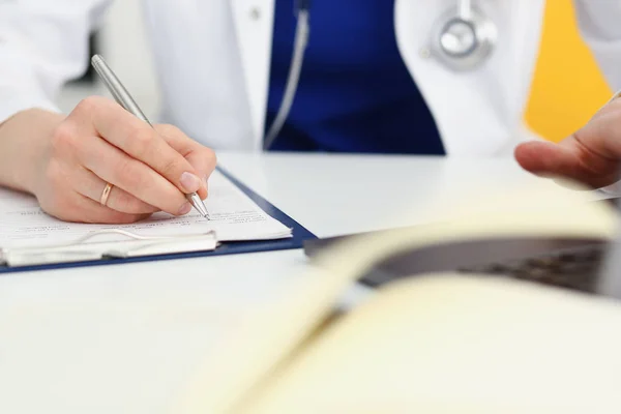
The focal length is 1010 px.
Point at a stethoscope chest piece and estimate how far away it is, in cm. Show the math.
Pixel: (463, 39)
Endpoints: (430, 51), (497, 30)
Size in the image = sqrt((497 - 430)**2 + (51 - 30)**2) = 70 px
Actual size ~ 5.9 cm
Distance = focal length * actual size / size in the image = 1010 * 5.9 / 70 = 85.1 cm
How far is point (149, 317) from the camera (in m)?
0.443
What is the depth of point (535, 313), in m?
0.412
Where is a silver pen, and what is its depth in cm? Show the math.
Pixel: (132, 109)
Endpoints: (95, 55), (207, 218)
Size in the image = sqrt((207 - 95)**2 + (218 - 55)**2) = 198 px
Actual size ~ 11.6 cm
Distance = focal length * actual size / size in the image = 1010 * 11.6 / 198 = 59.2 cm
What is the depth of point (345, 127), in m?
0.978
